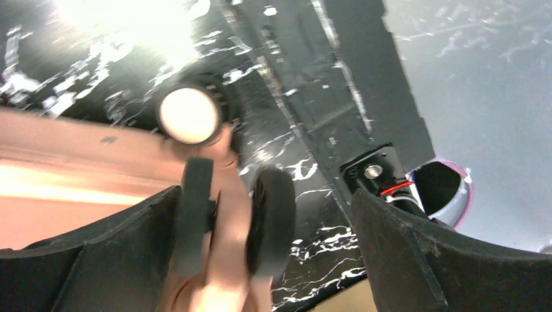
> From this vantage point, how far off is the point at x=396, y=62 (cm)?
~28.4 cm
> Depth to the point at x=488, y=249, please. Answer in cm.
~6.8 cm
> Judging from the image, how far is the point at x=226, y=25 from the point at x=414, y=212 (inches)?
~11.0 in
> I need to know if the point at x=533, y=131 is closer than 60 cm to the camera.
yes
